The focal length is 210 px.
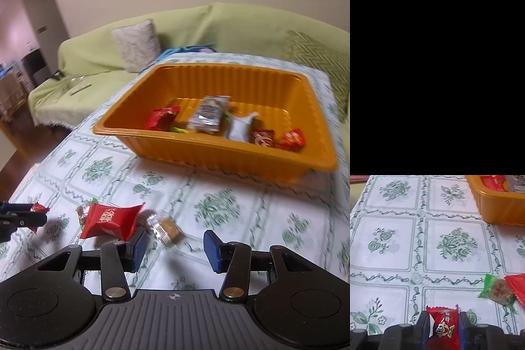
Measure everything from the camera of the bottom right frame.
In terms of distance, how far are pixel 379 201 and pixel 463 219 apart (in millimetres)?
120

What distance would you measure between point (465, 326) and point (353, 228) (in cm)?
19.8

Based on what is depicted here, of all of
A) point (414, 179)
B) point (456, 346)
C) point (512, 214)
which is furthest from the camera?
point (414, 179)

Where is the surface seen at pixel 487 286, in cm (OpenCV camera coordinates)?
(5.1, 2.5, 21.1)

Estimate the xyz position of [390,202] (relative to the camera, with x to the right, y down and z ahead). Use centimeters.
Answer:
(-6.7, -8.4, 28.5)

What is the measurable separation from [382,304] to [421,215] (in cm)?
13.3

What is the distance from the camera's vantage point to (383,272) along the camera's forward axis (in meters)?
0.22

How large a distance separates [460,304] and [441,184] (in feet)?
0.67

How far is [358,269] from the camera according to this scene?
21.5cm

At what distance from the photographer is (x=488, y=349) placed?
80 mm

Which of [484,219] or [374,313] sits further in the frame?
[484,219]

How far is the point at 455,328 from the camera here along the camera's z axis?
0.14 m

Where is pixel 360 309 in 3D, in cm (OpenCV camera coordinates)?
(-7.3, 4.4, 18.9)

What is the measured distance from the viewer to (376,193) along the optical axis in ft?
0.96

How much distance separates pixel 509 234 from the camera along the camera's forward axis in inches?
10.38

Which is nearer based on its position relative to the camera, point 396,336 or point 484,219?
point 396,336

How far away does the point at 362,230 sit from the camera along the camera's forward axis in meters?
0.25

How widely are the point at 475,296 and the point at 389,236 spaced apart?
12.2 cm

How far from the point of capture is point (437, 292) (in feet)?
0.68

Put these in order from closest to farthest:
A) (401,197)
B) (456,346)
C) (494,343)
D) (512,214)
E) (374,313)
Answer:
(494,343) < (456,346) < (374,313) < (512,214) < (401,197)

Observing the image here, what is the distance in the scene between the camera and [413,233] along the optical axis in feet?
0.83

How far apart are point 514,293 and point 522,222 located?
12.4 cm

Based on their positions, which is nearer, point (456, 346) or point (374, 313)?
point (456, 346)
